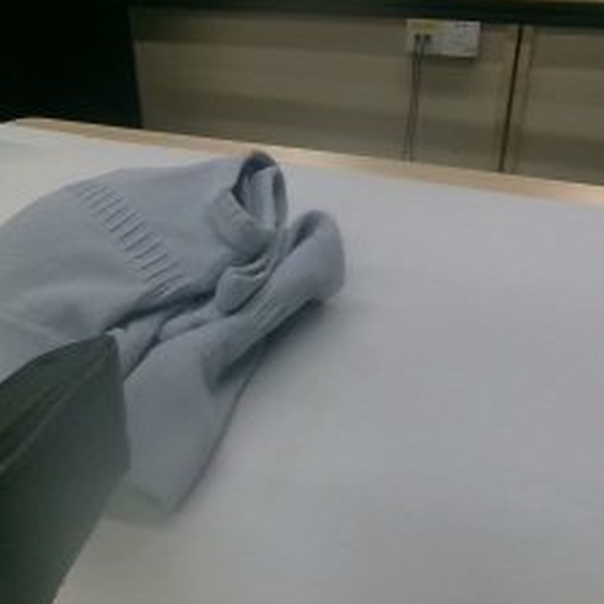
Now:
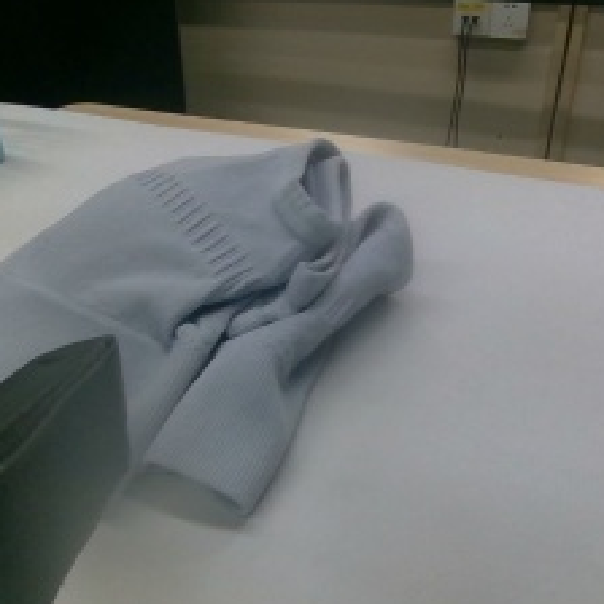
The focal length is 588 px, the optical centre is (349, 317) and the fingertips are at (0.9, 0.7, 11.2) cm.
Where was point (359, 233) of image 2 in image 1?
[293, 240]
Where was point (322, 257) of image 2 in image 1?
[252, 263]
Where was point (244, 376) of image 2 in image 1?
[171, 378]
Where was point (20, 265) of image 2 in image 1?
out of view
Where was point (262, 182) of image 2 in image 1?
[196, 191]
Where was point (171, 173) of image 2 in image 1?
[105, 184]
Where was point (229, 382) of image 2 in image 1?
[157, 384]
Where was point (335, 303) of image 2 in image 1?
[265, 306]
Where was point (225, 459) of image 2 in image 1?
[149, 459]
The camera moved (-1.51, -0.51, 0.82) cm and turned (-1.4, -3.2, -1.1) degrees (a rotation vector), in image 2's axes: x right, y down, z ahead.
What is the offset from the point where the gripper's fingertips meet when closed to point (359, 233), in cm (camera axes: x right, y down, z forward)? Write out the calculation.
Match in image 1: (293, 240)
Lens distortion: small
Corrected for the turn = (293, 240) rotated by (1.4, 3.2, 1.1) degrees = (327, 225)
Parallax in x = 327 - 359 = -32 px
Pixels from centre = 327 - 349 = -22 px
Depth = (focal length × move right - pixels from centre × move ahead) / parallax = (588 × (-1.51) - (-22) × 0.82) / (-32) = (-887.88 - (-18.04)) / (-32) = -869.84 / (-32) = 27.2 cm
Right of the camera = (x - centre x) × depth / focal length = (359 - 349) × 27.2 / 588 = 0.5 cm
Down from the camera = (y - centre y) × depth / focal length = (233 - 317) × 27.2 / 588 = -3.9 cm
Offset = (right, down, depth) - fingertips = (0.5, -3.9, 27.2) - (0.9, 0.7, 11.2) = (-0.4, -4.6, 16.0) cm
Would the fingertips close on that exact spot? no
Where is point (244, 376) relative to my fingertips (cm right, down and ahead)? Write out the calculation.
Match in image 1: (171, 378)
Lens distortion: small
Corrected for the turn = (171, 378) rotated by (1.4, 3.2, 1.1) degrees = (206, 360)
Parallax in x = 206 - 244 = -38 px
Pixels from centre = 206 - 349 = -143 px
Depth = (focal length × move right - pixels from centre × move ahead) / parallax = (588 × (-1.51) - (-143) × 0.82) / (-38) = (-887.88 - (-117.26)) / (-38) = -770.62 / (-38) = 20.3 cm
Right of the camera = (x - centre x) × depth / focal length = (244 - 349) × 20.3 / 588 = -3.6 cm
Down from the camera = (y - centre y) × depth / focal length = (376 - 317) × 20.3 / 588 = 2.0 cm
Offset = (right, down, depth) - fingertips = (-3.6, 2.0, 20.3) - (0.9, 0.7, 11.2) = (-4.5, 1.3, 9.1) cm
Would the fingertips close on that exact spot? no
